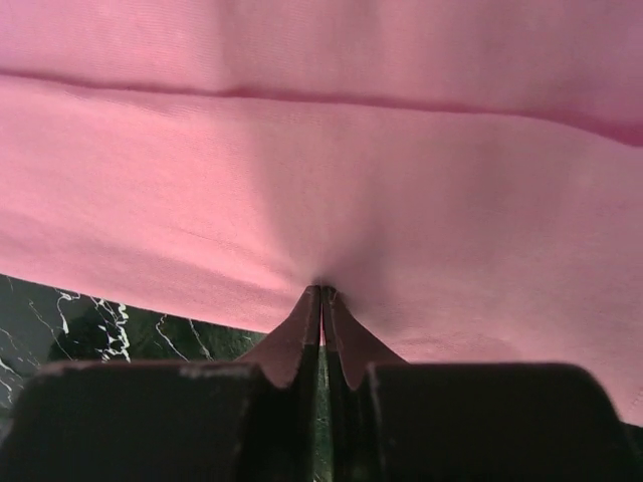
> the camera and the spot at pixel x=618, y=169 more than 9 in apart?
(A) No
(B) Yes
(A)
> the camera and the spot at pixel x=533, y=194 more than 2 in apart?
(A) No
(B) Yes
(B)
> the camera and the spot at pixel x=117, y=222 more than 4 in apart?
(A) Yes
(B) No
(A)
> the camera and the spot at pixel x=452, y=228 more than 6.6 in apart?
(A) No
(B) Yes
(A)
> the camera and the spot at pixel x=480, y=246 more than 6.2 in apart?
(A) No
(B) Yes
(A)
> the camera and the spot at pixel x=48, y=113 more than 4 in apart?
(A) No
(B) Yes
(B)
